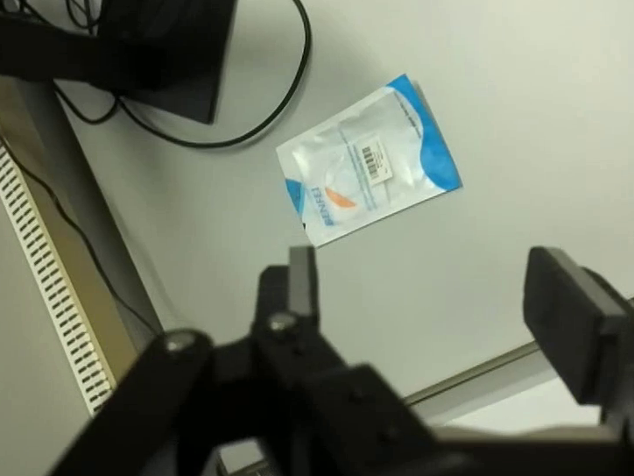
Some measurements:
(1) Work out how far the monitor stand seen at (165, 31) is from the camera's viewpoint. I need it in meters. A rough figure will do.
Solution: 0.91m
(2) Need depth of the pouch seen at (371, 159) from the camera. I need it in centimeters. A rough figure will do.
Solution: 75cm
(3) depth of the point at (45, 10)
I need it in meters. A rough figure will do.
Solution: 1.01m
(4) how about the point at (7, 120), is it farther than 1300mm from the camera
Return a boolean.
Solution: false
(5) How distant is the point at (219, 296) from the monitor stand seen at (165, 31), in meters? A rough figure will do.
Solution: 0.39m
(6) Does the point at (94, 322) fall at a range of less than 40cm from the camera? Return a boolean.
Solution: false
